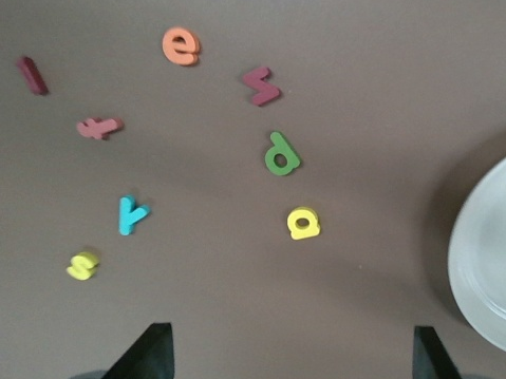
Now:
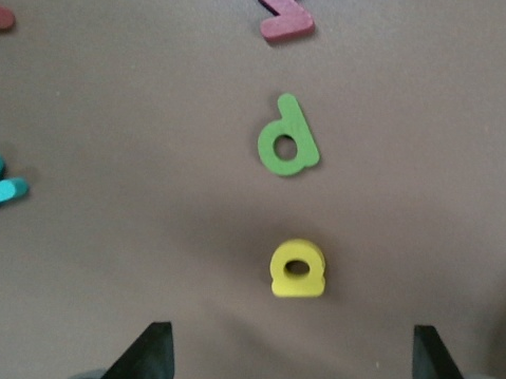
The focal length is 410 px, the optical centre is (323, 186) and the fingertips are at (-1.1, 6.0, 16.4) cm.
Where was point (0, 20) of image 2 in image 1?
[117, 126]
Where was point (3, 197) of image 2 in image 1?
[139, 217]
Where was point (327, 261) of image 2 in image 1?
[318, 215]
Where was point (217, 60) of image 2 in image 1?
[232, 121]
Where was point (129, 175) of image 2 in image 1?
[201, 191]
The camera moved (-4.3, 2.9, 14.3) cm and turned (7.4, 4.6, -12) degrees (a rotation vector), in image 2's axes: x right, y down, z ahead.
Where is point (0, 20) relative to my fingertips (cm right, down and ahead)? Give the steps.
Match in image 1: (117, 126)
Lens distortion: small
Corrected for the turn = (117, 126) rotated by (-7.4, -4.6, 12) degrees = (90, 132)
Parallax in y = 132 - 20 = 112 px
Pixels from centre = 132 - 186 = -54 px
Depth = (focal length · move down - pixels from centre · move ahead) / parallax = (410 · 2.9 - (-54) · 14.3) / 112 = (1189 - (-772.2)) / 112 = 1961.2 / 112 = 17.5 cm
Right of the camera ≈ -14.0 cm
Down from the camera ≈ -7.2 cm
From the fingertips = (right, down, depth) - fingertips = (-14.0, -7.2, 17.5) - (-1.1, 6.0, 16.4) = (-12.9, -13.2, 1.1) cm
Would the fingertips close on that exact spot? no
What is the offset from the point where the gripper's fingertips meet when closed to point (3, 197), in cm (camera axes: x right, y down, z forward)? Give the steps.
Match in image 1: (139, 217)
Lens distortion: small
Corrected for the turn = (139, 217) rotated by (-7.4, -4.6, 12) degrees = (87, 228)
Parallax in x = 87 - 3 = 84 px
Pixels from centre = 87 - 323 = -236 px
Depth = (focal length · move right - pixels from centre · move ahead) / parallax = (410 · (-4.3) - (-236) · 14.3) / 84 = (-1763 - (-3374.8)) / 84 = 1611.8 / 84 = 19.2 cm
Right of the camera ≈ -15.2 cm
Down from the camera ≈ 0.5 cm
From the fingertips = (right, down, depth) - fingertips = (-15.2, 0.5, 19.2) - (-1.1, 6.0, 16.4) = (-14.1, -5.5, 2.8) cm
Would the fingertips close on that exact spot? no
